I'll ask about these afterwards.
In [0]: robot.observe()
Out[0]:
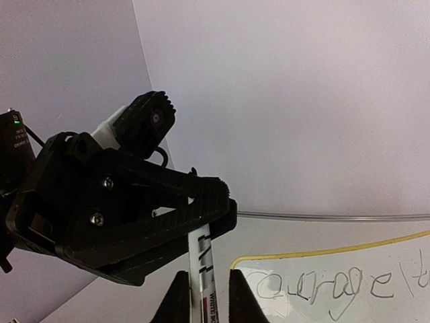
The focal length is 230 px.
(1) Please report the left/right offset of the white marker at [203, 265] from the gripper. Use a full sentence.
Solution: The arm's lateral step to align the jaws with the white marker at [203, 265] is 0.5 centimetres left.
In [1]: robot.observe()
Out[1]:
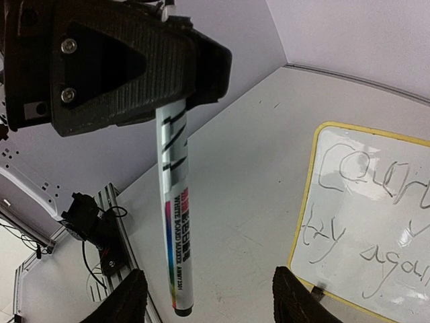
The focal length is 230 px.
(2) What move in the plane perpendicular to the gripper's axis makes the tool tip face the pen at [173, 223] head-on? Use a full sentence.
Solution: The lateral and vertical move bringing the gripper in line with the pen at [173, 223] is 1.5 centimetres left and 3.4 centimetres up.
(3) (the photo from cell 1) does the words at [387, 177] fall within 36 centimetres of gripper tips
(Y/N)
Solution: Y
